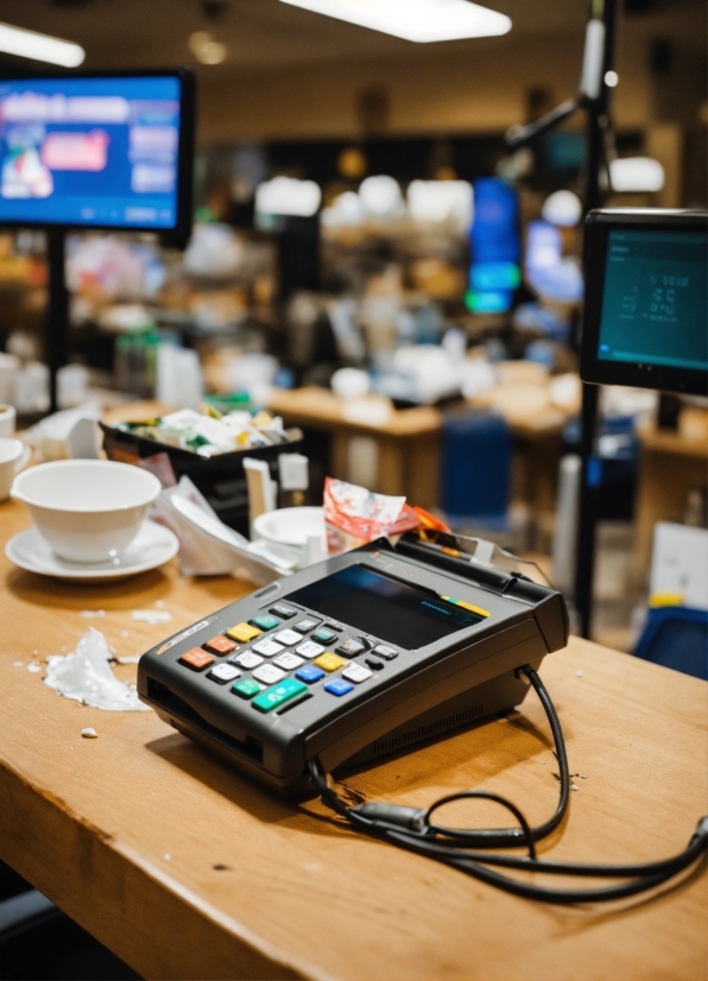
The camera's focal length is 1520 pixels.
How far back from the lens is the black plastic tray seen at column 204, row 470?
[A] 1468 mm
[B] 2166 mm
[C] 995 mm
C
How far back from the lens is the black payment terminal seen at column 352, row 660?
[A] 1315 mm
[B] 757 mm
B
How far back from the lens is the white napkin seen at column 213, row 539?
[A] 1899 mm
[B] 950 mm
B
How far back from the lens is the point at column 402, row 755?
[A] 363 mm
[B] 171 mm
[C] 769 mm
C
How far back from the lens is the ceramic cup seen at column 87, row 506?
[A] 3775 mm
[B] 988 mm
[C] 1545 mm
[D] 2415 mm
B
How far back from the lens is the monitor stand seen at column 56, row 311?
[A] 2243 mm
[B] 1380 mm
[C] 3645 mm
B
